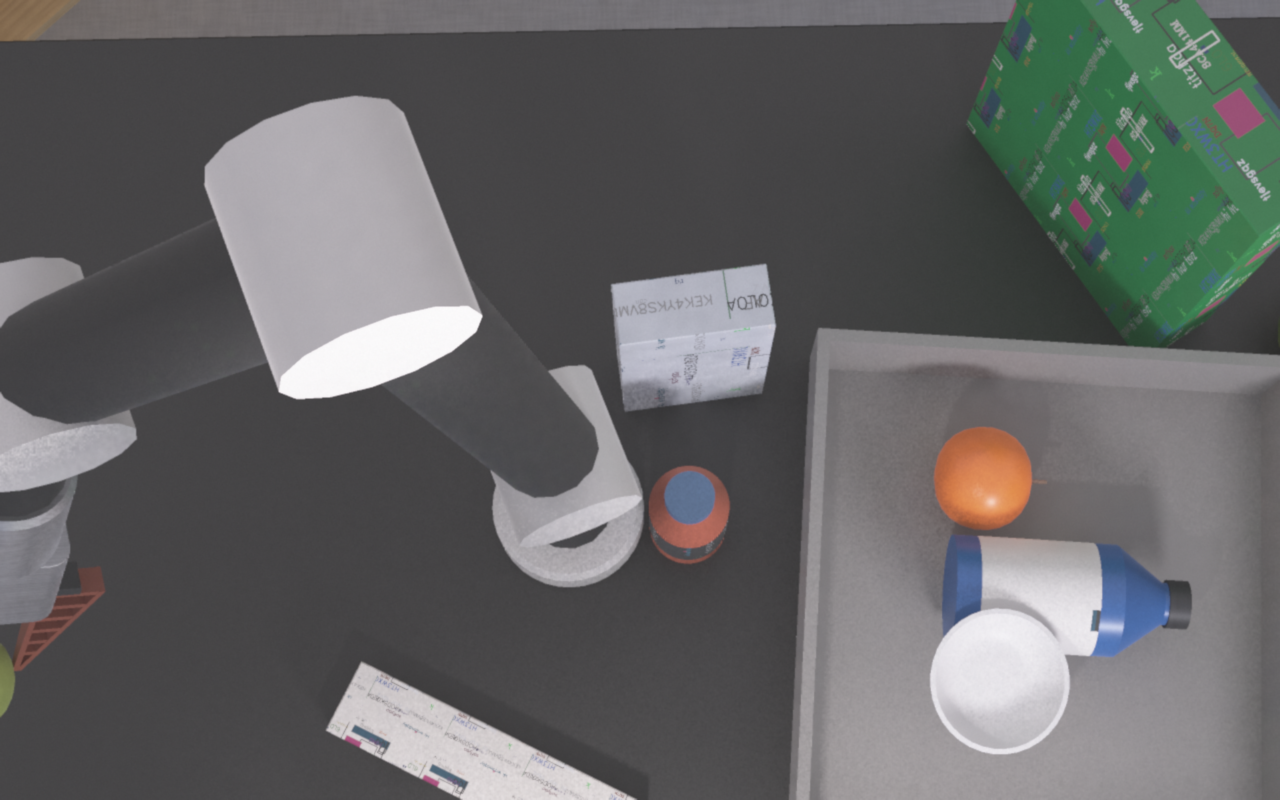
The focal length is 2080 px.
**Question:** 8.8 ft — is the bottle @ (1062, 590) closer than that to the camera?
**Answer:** yes

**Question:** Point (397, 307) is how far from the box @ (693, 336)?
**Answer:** 1.7 ft

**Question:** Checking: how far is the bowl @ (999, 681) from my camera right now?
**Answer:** 4.1 ft

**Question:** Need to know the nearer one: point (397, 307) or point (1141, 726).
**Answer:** point (397, 307)

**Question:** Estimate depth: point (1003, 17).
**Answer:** 7.8 ft

